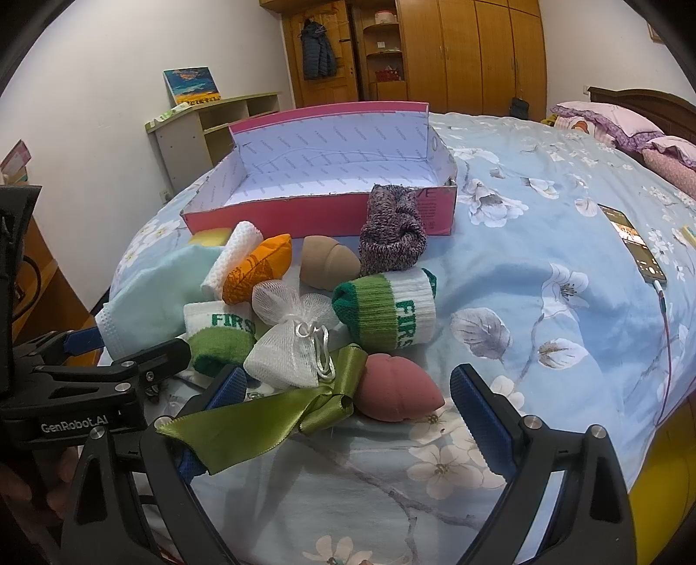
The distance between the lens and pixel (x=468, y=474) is 10.4 centimeters.
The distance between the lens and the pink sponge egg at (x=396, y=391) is 13.0 centimeters.
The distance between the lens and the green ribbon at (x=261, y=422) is 9.0 centimeters.
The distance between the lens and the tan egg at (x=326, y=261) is 19.5 centimeters.
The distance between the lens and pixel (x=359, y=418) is 14.1 centimeters.
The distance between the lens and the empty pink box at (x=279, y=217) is 23.0 centimeters.
